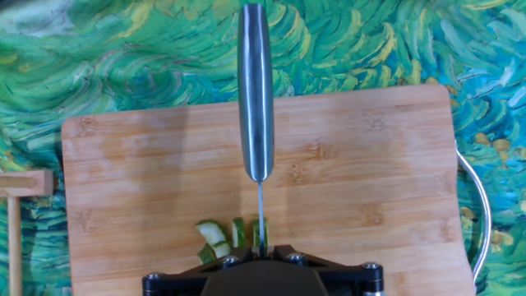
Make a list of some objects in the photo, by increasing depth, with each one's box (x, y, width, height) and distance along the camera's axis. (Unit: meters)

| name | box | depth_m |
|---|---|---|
| green cucumber piece | [212, 242, 19, 16] | 0.309 |
| wooden tool | [0, 170, 53, 126] | 0.313 |
| green cucumber piece | [197, 243, 18, 22] | 0.315 |
| green cucumber piece | [233, 217, 13, 30] | 0.317 |
| green cucumber piece | [196, 220, 31, 27] | 0.320 |
| green cucumber piece | [252, 218, 16, 29] | 0.320 |
| wooden cutting board | [62, 85, 412, 211] | 0.330 |

